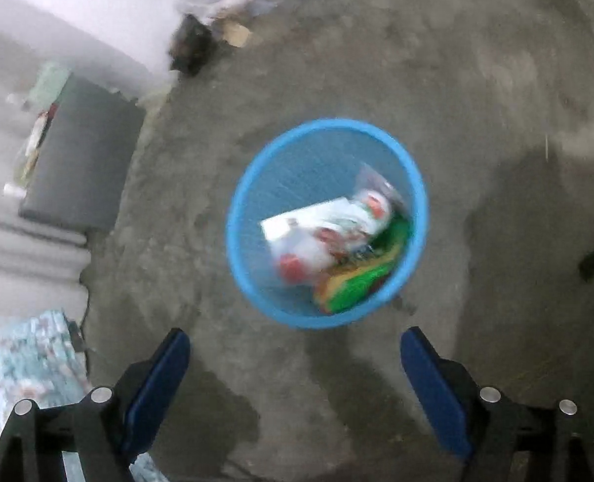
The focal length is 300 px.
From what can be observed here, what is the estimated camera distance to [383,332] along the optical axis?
1.577 feet

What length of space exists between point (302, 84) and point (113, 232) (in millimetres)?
864

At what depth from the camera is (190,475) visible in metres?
0.59

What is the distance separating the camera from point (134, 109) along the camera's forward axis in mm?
1107

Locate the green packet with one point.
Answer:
(367, 275)

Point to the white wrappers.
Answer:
[323, 231]

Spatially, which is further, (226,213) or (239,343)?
(226,213)

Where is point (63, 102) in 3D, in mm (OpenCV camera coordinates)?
(-867, -529, 811)

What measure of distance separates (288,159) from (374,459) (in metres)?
0.51

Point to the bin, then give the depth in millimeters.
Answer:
[313,156], 413 millimeters

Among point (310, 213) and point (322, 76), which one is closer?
point (310, 213)

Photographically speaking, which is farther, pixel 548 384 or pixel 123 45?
pixel 123 45

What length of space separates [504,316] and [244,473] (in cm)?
60.5

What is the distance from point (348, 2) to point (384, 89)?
1.417 ft

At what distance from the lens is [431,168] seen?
1.627 ft

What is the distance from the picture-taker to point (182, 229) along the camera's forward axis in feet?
2.62

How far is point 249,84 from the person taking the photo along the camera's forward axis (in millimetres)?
815

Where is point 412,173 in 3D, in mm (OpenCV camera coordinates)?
(129, -77, 322)

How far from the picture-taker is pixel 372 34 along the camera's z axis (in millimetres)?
641

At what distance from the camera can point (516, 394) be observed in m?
0.34
